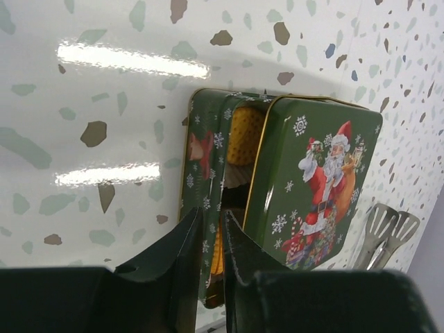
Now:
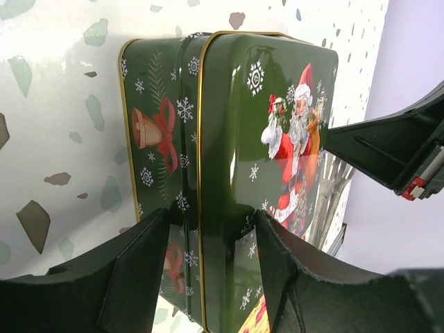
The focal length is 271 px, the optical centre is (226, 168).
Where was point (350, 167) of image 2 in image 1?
[406, 229]
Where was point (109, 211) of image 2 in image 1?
[153, 200]
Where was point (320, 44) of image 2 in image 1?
[380, 102]
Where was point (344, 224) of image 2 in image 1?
hidden
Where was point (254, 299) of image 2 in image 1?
hidden
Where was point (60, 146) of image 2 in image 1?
[132, 148]
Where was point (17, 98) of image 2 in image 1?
[116, 116]
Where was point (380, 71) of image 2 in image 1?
out of view
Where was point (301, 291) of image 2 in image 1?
on the gripper
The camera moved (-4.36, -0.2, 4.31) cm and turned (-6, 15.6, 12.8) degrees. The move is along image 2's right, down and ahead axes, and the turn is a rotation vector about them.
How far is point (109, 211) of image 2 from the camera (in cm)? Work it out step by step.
Same point in image 1: (153, 200)
Lens distortion: small
With the camera's turn undone = (153, 200) rotated by (6, -15.6, -12.8) degrees = (74, 199)
Disparity in x = 74 − 109 = -35 px
Pixels from centre = 74 − 226 = -152 px
Depth = (focal length × move right − pixels from centre × move ahead) ÷ disparity = (271 × (-4.36) − (-152) × 4.31) ÷ (-35) = (-1181.56 − (-655.12)) ÷ (-35) = -526.44 ÷ (-35) = 15.0 cm
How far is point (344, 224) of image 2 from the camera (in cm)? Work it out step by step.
Same point in image 1: hidden, so can't triangulate
Depth by eye ≈ 86.5 cm
